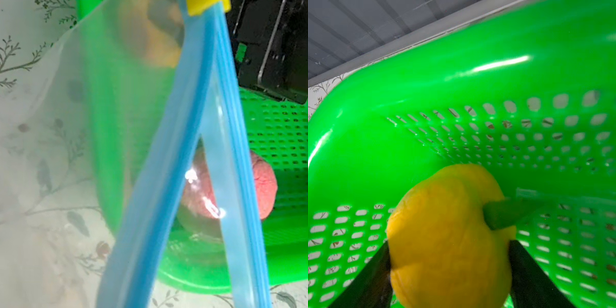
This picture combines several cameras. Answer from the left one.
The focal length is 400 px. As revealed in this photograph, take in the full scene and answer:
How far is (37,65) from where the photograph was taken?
12.09 inches

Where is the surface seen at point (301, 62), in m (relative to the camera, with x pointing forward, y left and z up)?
(0.236, -0.081, 0.047)

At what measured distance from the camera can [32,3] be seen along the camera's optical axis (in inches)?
12.75

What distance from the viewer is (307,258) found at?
0.268m

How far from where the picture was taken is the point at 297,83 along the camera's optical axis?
24.1 centimetres

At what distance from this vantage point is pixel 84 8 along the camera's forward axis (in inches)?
9.19

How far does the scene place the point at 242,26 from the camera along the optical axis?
9.23 inches

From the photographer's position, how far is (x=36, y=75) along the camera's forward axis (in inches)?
11.90

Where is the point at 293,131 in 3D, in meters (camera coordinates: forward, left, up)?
(0.404, -0.133, 0.019)

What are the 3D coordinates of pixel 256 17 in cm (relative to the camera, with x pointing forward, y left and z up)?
(23.2, -5.5, 7.0)

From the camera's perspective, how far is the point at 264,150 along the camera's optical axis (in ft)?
1.258

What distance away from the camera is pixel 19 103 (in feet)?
0.948
